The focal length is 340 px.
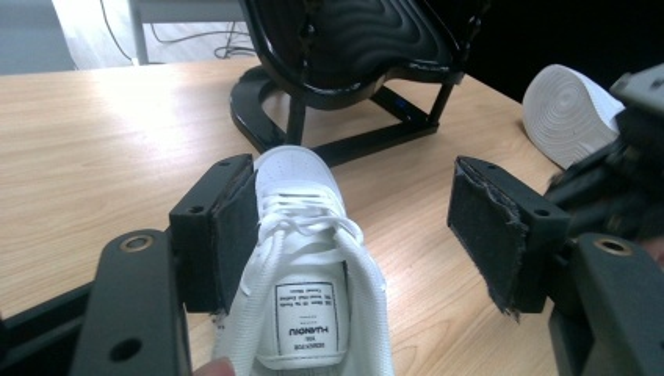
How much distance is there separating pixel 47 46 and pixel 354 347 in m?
1.730

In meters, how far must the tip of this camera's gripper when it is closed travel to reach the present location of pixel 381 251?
0.206

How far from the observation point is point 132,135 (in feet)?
1.184

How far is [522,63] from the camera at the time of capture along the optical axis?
0.762 meters

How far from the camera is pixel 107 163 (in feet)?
1.060

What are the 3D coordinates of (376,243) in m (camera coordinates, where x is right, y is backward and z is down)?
(0.041, -0.316, 0.051)

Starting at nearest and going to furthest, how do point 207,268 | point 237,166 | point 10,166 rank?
point 207,268
point 237,166
point 10,166

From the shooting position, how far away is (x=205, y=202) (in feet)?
0.260

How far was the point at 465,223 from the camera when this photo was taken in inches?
4.08

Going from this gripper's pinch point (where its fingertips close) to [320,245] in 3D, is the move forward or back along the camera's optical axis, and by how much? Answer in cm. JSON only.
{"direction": "forward", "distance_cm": 9.0}

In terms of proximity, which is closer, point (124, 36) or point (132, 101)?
point (132, 101)

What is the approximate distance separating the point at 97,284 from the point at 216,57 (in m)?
2.191

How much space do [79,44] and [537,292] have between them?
2296mm

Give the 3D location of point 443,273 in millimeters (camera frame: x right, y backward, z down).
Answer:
(101, -305, 77)

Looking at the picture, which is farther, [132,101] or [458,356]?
[132,101]

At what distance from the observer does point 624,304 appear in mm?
56

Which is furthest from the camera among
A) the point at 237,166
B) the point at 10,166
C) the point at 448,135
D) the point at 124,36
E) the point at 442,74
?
the point at 124,36

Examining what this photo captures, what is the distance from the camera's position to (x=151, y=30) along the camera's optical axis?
2.044 m

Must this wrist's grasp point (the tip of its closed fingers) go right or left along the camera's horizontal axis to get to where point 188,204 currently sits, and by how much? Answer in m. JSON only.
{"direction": "left", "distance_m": 0.043}

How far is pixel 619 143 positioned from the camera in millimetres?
236

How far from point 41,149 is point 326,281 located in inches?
12.22

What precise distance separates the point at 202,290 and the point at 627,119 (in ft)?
0.860

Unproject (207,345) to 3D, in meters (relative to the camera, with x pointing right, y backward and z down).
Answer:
(-0.081, -0.221, 0.103)

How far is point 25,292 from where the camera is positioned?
0.734 ft

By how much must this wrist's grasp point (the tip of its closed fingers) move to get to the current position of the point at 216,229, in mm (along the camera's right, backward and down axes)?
(-36, 36, 2)

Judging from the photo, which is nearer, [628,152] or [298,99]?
[628,152]

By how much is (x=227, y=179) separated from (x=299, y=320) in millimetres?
122
